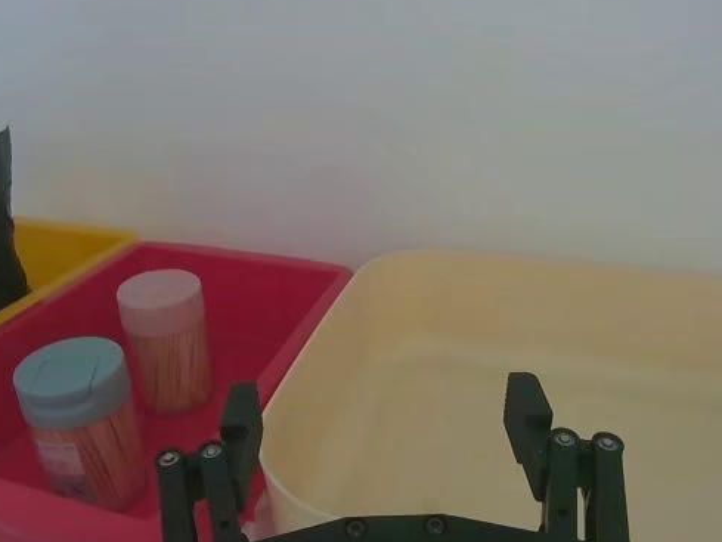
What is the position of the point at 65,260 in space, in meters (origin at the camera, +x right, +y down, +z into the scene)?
(-0.242, -0.008, 0.472)

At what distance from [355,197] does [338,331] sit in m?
0.12

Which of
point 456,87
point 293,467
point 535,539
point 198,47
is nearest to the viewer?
point 535,539

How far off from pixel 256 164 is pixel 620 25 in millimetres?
257

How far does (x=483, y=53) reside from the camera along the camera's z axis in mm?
349

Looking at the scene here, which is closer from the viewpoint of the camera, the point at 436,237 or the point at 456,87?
the point at 456,87

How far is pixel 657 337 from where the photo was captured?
0.38 meters

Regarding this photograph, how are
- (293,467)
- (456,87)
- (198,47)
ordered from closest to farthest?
(293,467)
(456,87)
(198,47)

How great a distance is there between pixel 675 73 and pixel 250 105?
0.893 feet

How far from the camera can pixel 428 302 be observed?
1.385 feet

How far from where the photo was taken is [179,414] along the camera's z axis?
0.36 metres

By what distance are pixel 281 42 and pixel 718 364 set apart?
1.168 feet

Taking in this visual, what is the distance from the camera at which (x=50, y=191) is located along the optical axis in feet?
1.67

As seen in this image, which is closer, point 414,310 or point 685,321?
point 685,321

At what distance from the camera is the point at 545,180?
375 mm

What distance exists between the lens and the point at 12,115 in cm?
48.3

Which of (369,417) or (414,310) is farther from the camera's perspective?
(414,310)

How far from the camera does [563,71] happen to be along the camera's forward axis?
1.127 ft

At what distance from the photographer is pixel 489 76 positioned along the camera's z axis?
0.35 meters

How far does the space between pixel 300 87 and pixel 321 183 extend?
69mm

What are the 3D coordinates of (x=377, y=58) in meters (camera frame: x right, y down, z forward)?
(0.010, -0.135, 0.370)

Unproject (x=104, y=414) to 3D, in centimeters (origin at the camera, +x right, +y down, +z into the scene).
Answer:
(-12.1, 6.7, 26.9)

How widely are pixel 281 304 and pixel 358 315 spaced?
6.6 centimetres
